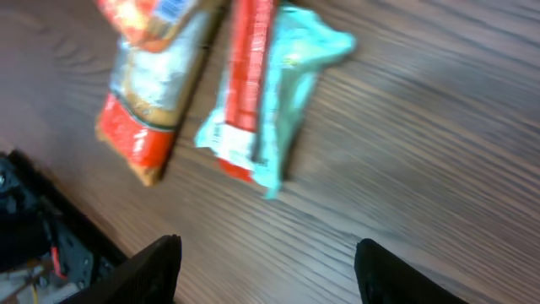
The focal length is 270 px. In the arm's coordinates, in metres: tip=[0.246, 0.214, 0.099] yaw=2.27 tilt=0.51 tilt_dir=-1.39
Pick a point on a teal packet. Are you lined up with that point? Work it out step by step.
Teal packet: pixel (310, 46)
Where the gripper would land: (336, 176)
Offset right in the image ≈ -0.011 m
Offset up in the image ≈ 0.081 m
Image right, in the arm's axes = (cos(yaw), sin(yaw)) = (cos(2.27), sin(2.27)) = (-0.644, 0.765)
Image up, in the arm's axes = (-sin(yaw), cos(yaw)) = (-0.765, -0.644)
Move = offset right × image right + offset up × image up = -0.011 × (-0.644, 0.765) + 0.081 × (-0.765, -0.644) = (-0.055, -0.061) m
New position = tip + move = (0.246, 0.214) + (-0.055, -0.061) = (0.191, 0.153) m
Distance to move = √((-0.055)² + (-0.061)²) = 0.082 m
Lined up (within 0.02 m)? 0.082 ≥ 0.02, so no
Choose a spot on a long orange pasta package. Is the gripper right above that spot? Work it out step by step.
Long orange pasta package: pixel (154, 77)
Where the gripper would land: (336, 176)
Offset right in the image ≈ -0.137 m
Offset up in the image ≈ 0.070 m
Image right, in the arm's axes = (cos(yaw), sin(yaw)) = (cos(2.27), sin(2.27)) = (-0.644, 0.765)
Image up, in the arm's axes = (-sin(yaw), cos(yaw)) = (-0.765, -0.644)
Move = offset right × image right + offset up × image up = -0.137 × (-0.644, 0.765) + 0.070 × (-0.765, -0.644) = (0.035, -0.150) m
New position = tip + move = (0.246, 0.214) + (0.035, -0.150) = (0.281, 0.064) m
Distance to move = √(0.035² + (-0.150)²) = 0.154 m
Lined up (within 0.02 m)? 0.154 ≥ 0.02, so no
